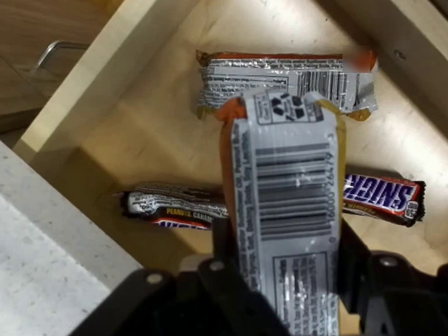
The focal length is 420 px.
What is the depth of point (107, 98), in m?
0.30
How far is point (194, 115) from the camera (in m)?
0.32
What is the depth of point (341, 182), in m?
0.14
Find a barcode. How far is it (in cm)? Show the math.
Position in the image: (296, 194)
Endpoints: (292, 147), (300, 237)
Size in pixels = sqrt((300 - 292)^2 + (237 - 147)^2) = 90 px
True size ≈ 3.1 cm
Depth = focal length * true size / size in pixels = 420 * 3.1 / 90 = 14.5 cm
